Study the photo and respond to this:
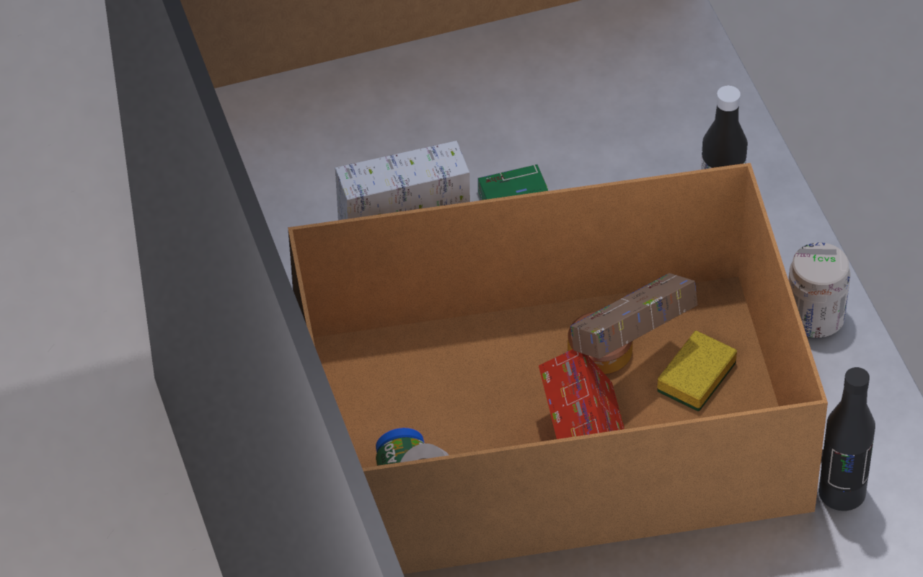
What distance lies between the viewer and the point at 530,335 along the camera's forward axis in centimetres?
425.1

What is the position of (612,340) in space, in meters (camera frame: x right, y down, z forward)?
(0.190, 0.066, 4.066)

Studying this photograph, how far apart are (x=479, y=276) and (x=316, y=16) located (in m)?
0.520

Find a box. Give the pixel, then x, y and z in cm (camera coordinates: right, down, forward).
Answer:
(634, 316), at (21.8, 3.5, 408.3)

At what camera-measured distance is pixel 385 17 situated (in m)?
4.560

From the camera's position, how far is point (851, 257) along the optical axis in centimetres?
515.7

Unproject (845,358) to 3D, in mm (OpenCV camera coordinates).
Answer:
(501, 92, 4224)

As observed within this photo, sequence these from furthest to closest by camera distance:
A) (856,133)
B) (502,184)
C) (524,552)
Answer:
(856,133) → (502,184) → (524,552)

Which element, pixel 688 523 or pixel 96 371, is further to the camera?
pixel 96 371

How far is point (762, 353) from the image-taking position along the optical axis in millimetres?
4225

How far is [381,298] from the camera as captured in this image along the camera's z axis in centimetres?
421.7

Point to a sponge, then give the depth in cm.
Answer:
(696, 371), 417.4 cm

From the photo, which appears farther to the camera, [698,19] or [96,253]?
[96,253]

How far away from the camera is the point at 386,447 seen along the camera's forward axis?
405.7cm

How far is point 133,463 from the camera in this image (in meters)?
4.904

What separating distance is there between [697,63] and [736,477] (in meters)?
0.814

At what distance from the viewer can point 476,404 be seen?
4.176 meters

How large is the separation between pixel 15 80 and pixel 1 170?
0.674 feet

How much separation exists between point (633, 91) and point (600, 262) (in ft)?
1.286
